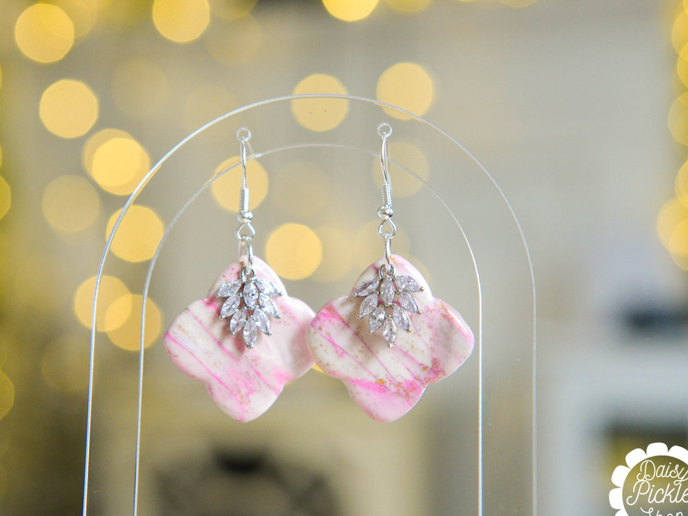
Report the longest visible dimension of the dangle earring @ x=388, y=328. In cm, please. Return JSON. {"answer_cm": 6.2}
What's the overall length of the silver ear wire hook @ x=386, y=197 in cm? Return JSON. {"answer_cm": 3.1}
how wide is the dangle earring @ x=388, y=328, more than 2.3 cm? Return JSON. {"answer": true}
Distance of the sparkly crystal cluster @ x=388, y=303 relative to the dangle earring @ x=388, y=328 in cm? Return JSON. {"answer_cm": 0.5}
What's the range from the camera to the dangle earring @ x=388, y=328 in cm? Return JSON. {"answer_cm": 18.5}
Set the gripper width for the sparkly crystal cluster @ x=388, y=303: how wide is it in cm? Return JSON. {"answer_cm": 1.3}
